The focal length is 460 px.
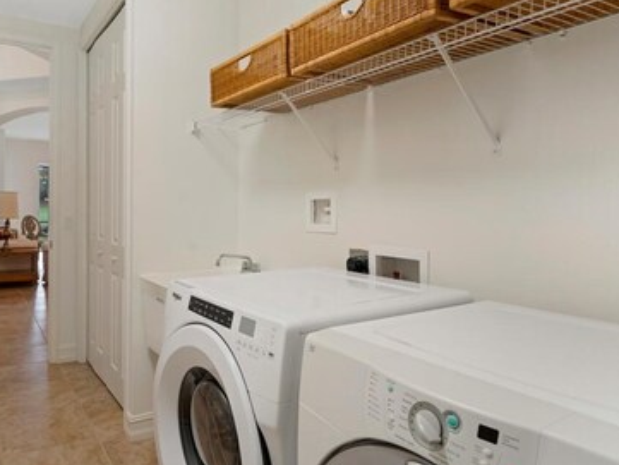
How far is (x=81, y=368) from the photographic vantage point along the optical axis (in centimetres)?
301

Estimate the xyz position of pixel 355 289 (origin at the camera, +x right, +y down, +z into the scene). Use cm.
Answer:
(12, 16, 137)

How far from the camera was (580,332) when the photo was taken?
101 cm

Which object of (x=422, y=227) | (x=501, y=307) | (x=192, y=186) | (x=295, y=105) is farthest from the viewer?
(x=192, y=186)

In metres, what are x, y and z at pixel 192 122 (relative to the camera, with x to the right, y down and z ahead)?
(-0.61, -0.56, 2.31)

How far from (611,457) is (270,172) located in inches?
73.6

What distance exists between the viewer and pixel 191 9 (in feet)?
7.57

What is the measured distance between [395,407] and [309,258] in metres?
1.33

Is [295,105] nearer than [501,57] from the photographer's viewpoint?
No

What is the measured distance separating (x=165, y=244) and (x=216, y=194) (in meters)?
0.39

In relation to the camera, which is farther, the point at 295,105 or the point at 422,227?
the point at 295,105

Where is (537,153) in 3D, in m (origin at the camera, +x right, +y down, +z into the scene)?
(0.56, -0.20, 1.33)

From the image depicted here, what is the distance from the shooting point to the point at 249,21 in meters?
2.40

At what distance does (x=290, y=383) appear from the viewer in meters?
0.92

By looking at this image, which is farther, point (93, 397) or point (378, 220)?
point (93, 397)

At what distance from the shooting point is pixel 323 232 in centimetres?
194

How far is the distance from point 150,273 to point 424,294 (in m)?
1.38

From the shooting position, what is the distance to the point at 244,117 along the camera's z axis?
231cm

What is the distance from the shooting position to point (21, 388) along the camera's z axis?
2575 millimetres

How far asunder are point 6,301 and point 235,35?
4.51 m

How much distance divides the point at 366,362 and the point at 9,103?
559cm

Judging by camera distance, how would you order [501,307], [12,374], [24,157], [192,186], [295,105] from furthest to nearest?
[24,157] > [12,374] > [192,186] > [295,105] > [501,307]

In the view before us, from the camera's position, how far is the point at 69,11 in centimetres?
282
